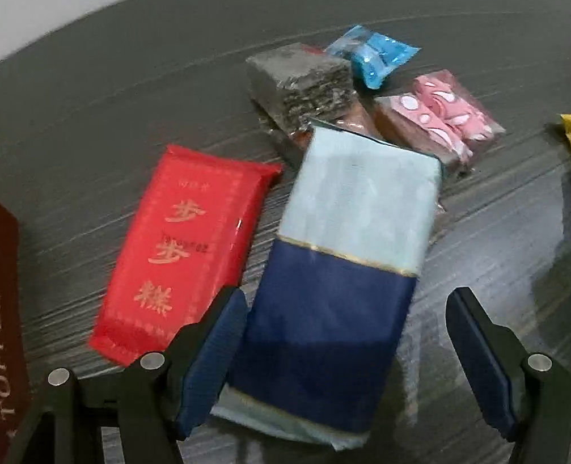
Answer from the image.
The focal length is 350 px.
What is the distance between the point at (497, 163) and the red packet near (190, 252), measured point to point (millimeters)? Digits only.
165
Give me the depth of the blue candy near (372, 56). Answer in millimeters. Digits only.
171
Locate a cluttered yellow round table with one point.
not in view
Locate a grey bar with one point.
(298, 87)
